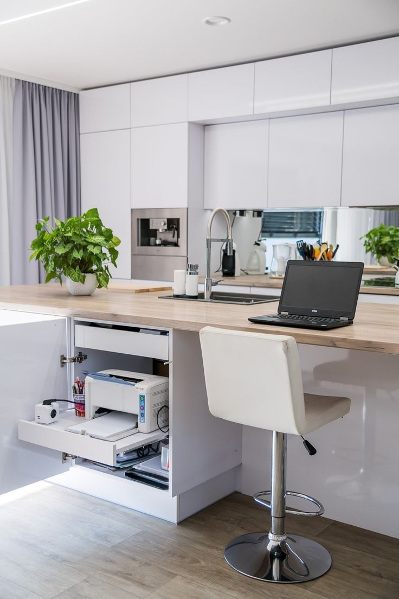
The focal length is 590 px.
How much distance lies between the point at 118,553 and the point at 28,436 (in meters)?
0.61

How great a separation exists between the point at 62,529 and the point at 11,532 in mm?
197

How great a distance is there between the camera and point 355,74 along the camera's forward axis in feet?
12.3

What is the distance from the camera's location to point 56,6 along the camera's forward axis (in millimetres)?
3289

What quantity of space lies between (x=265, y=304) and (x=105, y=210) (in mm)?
2735

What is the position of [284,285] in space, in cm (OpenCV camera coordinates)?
(32, -5, 223)

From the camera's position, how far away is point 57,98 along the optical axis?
16.5 feet

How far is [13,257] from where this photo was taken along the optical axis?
4.81 metres

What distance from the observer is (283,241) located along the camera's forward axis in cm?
479

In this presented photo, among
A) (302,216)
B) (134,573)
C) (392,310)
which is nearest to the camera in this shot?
(134,573)

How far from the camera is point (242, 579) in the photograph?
6.75ft

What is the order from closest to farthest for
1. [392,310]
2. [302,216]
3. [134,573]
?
[134,573], [392,310], [302,216]

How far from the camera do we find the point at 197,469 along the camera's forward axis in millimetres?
2479

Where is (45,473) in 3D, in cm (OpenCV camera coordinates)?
(-68, 77, 261)

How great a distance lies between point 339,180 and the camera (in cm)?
406

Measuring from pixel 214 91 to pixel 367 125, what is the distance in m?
1.16

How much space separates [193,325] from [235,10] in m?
2.04

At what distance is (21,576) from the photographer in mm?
2066

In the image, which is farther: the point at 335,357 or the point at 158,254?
the point at 158,254

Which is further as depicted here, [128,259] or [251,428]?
[128,259]

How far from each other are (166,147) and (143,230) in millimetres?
708

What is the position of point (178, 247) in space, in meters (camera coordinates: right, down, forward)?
(-0.17, -0.42, 4.70)

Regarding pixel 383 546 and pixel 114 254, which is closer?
pixel 383 546
